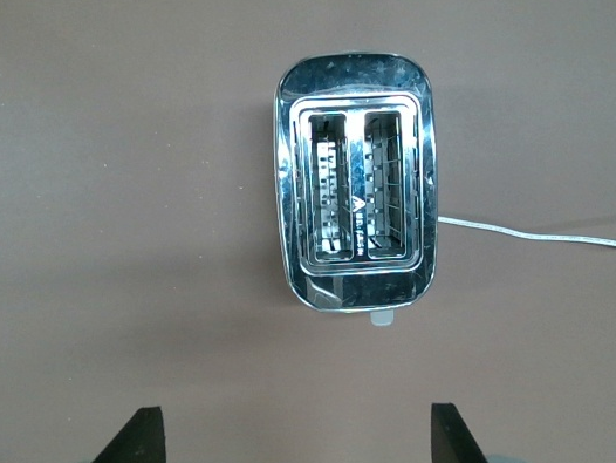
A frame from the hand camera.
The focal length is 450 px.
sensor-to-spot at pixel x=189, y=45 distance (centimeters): 59.6
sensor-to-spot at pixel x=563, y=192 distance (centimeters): 61.0
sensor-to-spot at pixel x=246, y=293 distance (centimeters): 63.2
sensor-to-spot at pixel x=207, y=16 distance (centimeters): 59.2
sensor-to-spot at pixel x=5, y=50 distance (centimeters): 59.8
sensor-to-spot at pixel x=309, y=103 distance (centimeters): 42.5
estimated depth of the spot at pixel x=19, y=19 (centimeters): 59.4
